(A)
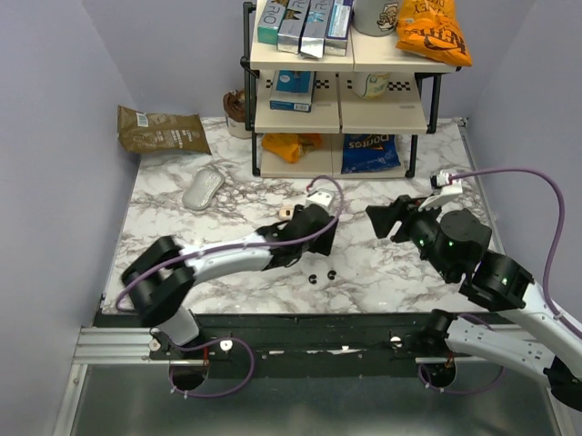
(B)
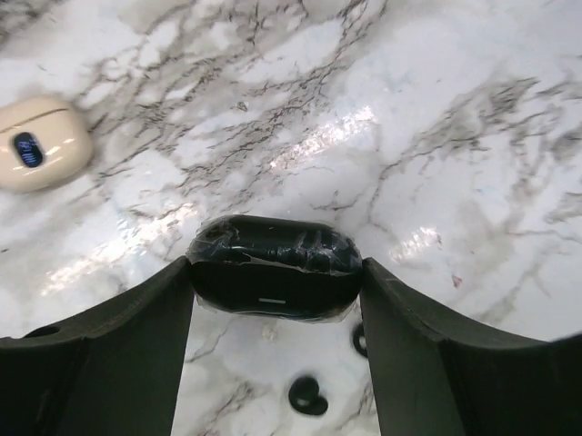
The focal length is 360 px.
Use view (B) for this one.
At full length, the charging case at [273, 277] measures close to 0.064 m.
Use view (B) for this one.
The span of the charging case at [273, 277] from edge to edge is 0.037 m.
